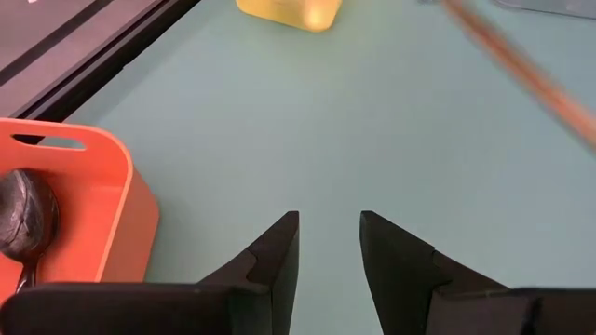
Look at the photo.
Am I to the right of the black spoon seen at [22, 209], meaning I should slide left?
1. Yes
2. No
1. Yes
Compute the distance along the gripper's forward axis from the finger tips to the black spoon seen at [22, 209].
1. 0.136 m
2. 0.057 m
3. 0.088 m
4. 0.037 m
3. 0.088 m
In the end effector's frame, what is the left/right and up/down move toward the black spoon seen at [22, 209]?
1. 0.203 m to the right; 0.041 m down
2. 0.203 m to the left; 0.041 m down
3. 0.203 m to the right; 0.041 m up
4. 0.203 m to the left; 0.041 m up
2. 0.203 m to the left; 0.041 m down
